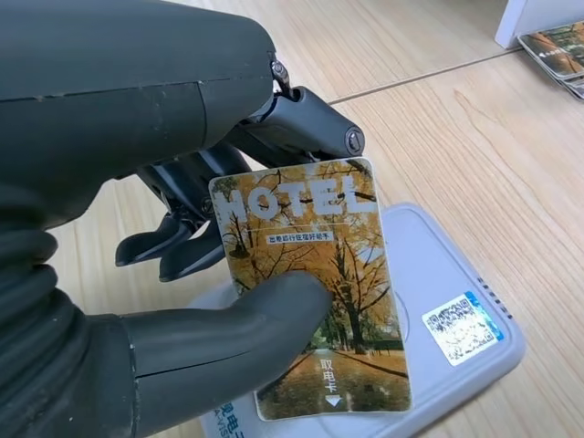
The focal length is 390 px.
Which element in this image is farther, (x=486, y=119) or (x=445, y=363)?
(x=486, y=119)

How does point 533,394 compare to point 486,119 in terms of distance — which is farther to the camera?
point 486,119

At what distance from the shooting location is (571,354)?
165 mm

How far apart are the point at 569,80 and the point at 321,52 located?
18.0 cm

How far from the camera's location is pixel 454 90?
0.882 feet

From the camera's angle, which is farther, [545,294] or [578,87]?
[578,87]

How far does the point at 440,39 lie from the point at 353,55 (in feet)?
0.24

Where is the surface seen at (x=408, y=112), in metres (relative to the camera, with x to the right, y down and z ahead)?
(0.078, -0.071, 0.257)

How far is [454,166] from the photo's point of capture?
22.9cm

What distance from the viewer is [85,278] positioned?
7.90 inches

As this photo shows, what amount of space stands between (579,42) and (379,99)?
0.16 meters

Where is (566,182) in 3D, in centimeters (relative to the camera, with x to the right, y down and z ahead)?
(16.3, -2.2, 22.0)

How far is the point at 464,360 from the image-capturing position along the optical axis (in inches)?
6.05

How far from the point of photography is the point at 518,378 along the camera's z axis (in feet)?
0.53

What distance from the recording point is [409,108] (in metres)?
0.26

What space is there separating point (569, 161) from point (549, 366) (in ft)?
0.44

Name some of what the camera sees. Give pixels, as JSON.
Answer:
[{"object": "card", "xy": [356, 280]}]

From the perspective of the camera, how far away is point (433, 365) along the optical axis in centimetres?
15.3
